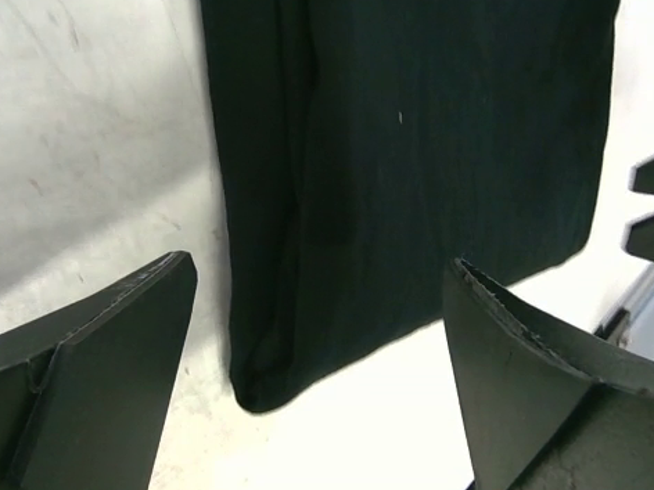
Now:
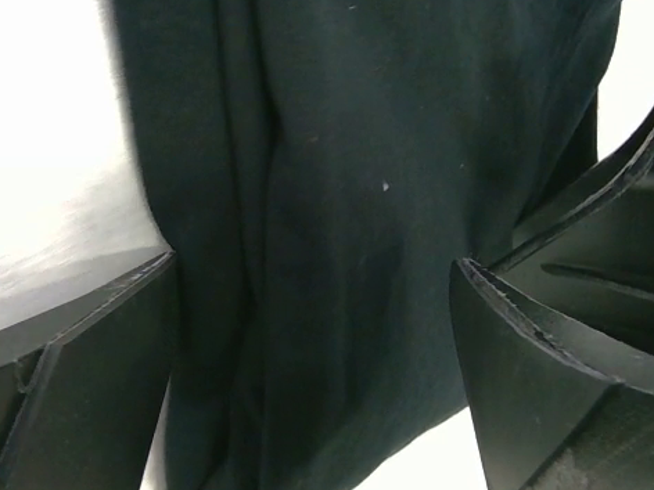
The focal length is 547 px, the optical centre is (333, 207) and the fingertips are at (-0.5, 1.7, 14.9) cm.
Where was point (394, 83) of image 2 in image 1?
[417, 28]
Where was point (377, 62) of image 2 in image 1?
[402, 11]
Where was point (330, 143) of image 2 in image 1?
[354, 82]
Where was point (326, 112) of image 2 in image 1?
[354, 56]
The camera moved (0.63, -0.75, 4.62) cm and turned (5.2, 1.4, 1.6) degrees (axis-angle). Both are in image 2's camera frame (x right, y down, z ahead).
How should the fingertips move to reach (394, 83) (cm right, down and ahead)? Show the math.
Same point in image 1: (417, 28)
Lens distortion: small
With the camera's turn undone = (417, 28) rotated by (-5.2, -1.4, -1.6) degrees = (397, 80)
Disparity in x = 397 − 394 = 3 px, too small to triangulate
Estimated depth ≈ 18.2 cm
Right of the camera = (x − centre x) × depth / focal length = (394 − 333) × 18.2 / 547 = 2.0 cm
Down from the camera = (y − centre y) × depth / focal length = (83 − 207) × 18.2 / 547 = -4.1 cm
From the fingertips = (right, down, depth) − fingertips = (2.0, -4.1, 18.2) − (-0.5, 1.7, 14.9) = (2.5, -5.8, 3.3) cm
Between the fingers? no
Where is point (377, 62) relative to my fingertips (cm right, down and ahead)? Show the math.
Same point in image 1: (402, 11)
Lens distortion: too large to triangulate
Estimated depth ≈ 17.4 cm
Right of the camera = (x − centre x) × depth / focal length = (377 − 333) × 17.4 / 547 = 1.4 cm
Down from the camera = (y − centre y) × depth / focal length = (62 − 207) × 17.4 / 547 = -4.6 cm
From the fingertips = (right, down, depth) − fingertips = (1.4, -4.6, 17.4) − (-0.5, 1.7, 14.9) = (1.9, -6.3, 2.5) cm
Between the fingers? no
